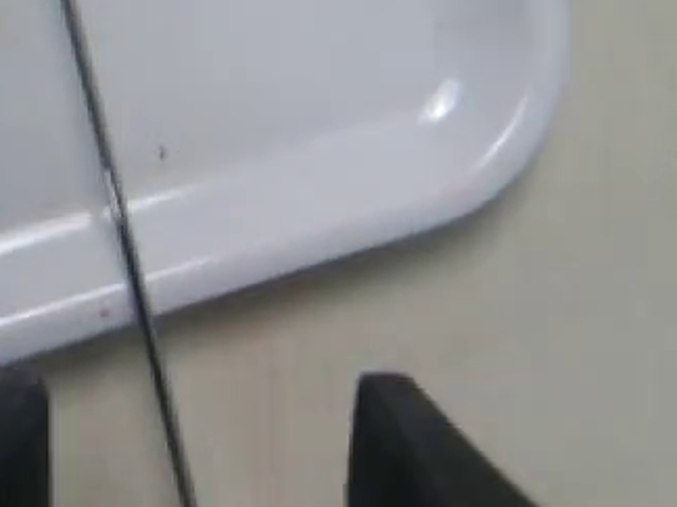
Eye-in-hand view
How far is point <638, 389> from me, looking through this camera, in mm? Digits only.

203

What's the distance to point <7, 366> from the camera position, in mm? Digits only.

157

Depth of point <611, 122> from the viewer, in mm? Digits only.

196

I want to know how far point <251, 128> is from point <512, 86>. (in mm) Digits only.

46

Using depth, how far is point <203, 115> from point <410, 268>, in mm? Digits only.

46

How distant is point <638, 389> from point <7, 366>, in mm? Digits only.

116

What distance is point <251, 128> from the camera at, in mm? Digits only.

167

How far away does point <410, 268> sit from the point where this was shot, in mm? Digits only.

183

